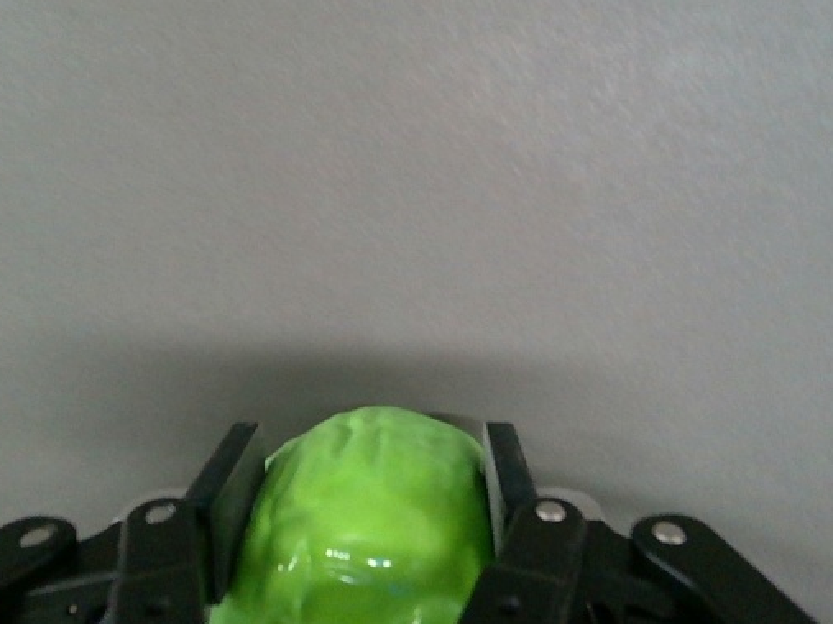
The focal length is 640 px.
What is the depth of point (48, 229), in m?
0.194
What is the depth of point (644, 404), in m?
0.179
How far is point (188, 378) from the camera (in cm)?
19.1
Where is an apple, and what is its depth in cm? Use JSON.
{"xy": [365, 523], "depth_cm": 12.1}
